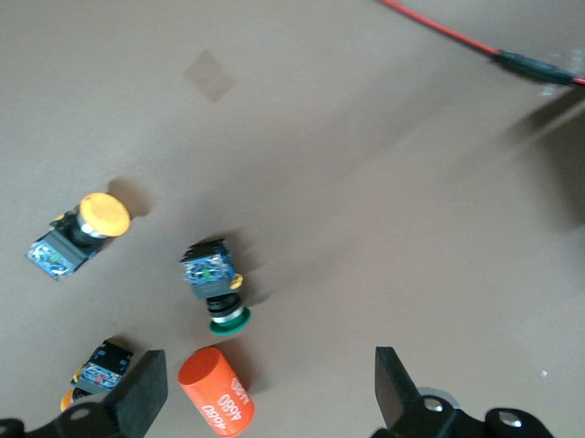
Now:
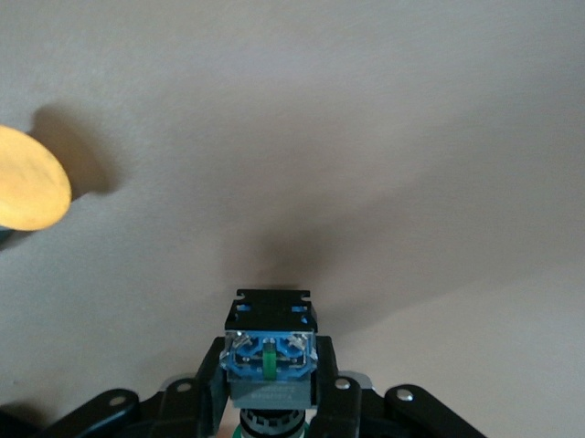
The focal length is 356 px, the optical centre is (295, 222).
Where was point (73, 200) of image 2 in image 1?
[131, 220]
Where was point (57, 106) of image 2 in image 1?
[117, 178]
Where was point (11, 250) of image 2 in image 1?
[104, 250]
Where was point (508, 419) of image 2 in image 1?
[396, 313]
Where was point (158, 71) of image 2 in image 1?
[159, 156]
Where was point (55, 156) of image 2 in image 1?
[120, 201]
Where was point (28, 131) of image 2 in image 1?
[106, 192]
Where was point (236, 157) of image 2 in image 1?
[201, 188]
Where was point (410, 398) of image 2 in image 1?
on the gripper
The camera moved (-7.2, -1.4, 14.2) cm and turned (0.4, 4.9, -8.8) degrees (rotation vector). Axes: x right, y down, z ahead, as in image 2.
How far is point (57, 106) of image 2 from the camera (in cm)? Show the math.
Same point in image 1: (117, 178)
Lens distortion: small
With the camera's turn undone = (117, 178) rotated by (-0.4, -4.9, 8.8) degrees = (87, 148)
Parallax in y = 148 - 106 = 42 px
Pixels from centre = 148 - 222 = -74 px
Depth = (focal length * move down - pixels from centre * move ahead) / parallax = (356 * (-1.4) - (-74) * 14.2) / 42 = (-498.4 - (-1050.8)) / 42 = 552.4 / 42 = 13.2 cm
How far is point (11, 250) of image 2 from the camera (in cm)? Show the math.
Same point in image 1: (104, 250)
Lens distortion: small
With the camera's turn undone = (104, 250) rotated by (-0.4, -4.9, 8.8) degrees = (60, 220)
Parallax in x = 60 - 11 = 49 px
Pixels from centre = 60 - 295 = -235 px
Depth = (focal length * move right - pixels from centre * move ahead) / parallax = (356 * (-7.2) - (-235) * 14.2) / 49 = (-2563.2 - (-3337)) / 49 = 773.8 / 49 = 15.8 cm
